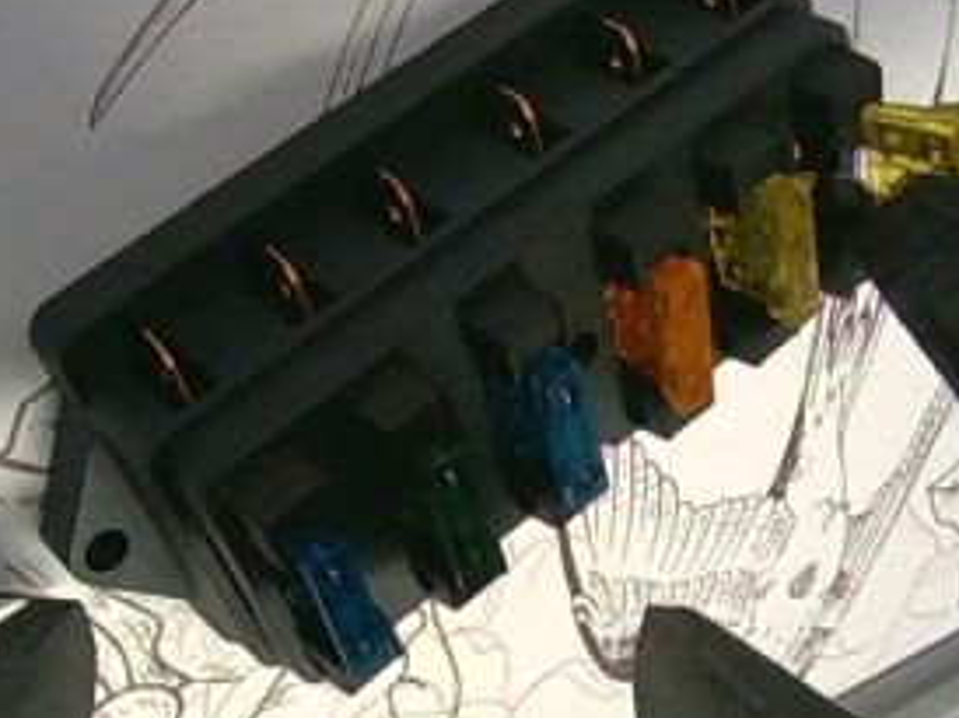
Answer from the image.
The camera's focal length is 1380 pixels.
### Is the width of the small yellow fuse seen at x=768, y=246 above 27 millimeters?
no

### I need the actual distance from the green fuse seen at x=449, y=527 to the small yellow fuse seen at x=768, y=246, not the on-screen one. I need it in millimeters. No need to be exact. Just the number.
50

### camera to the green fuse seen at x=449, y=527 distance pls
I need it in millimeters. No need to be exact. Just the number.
141

